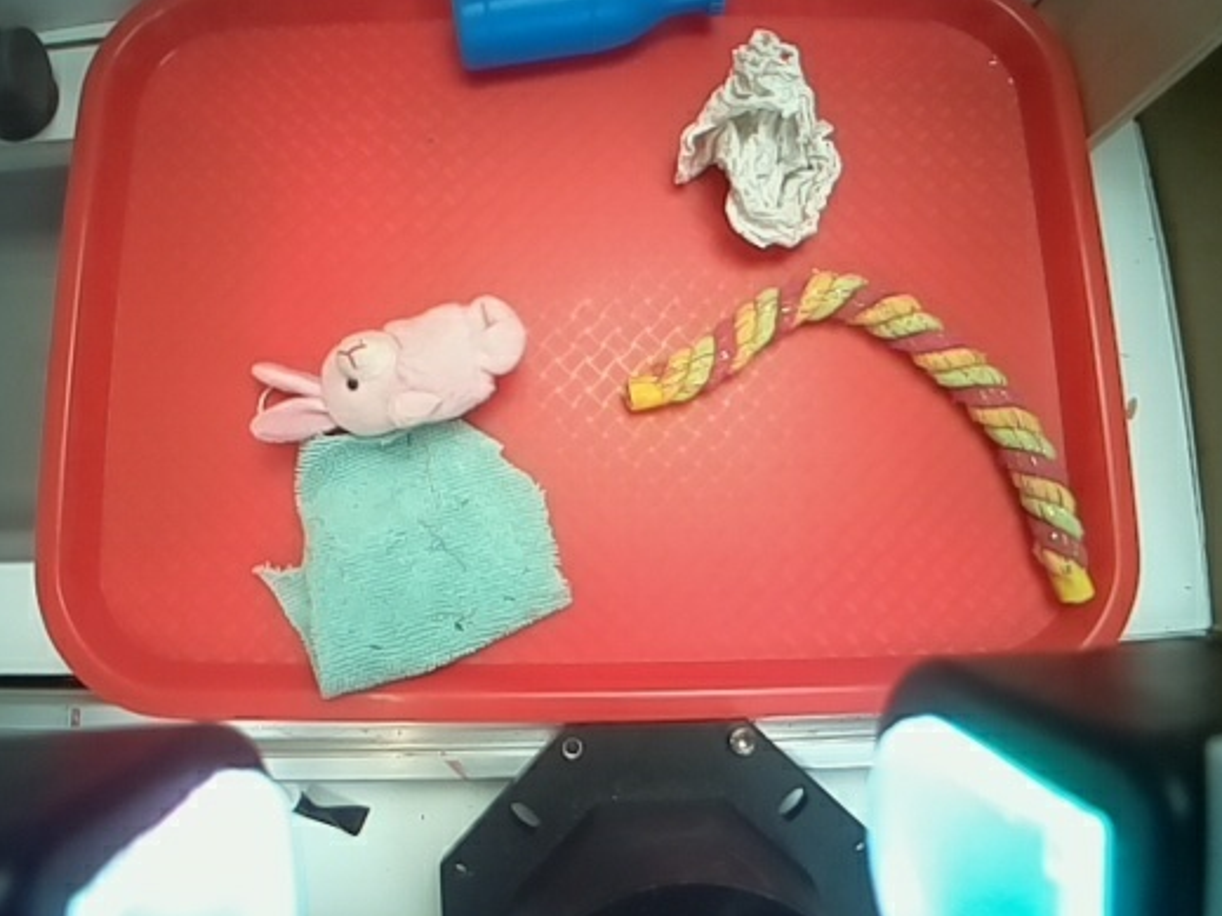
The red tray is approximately 25.4 cm in width.
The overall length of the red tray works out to 39.6 cm.
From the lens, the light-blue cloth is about 27.7 cm away.
